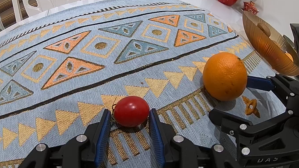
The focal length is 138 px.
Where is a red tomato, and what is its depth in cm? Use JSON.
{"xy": [131, 111], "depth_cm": 10.9}
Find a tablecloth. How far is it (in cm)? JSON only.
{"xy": [84, 61], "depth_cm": 17.6}
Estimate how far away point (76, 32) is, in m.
0.22
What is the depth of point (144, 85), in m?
0.16
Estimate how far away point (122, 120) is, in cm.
11.0
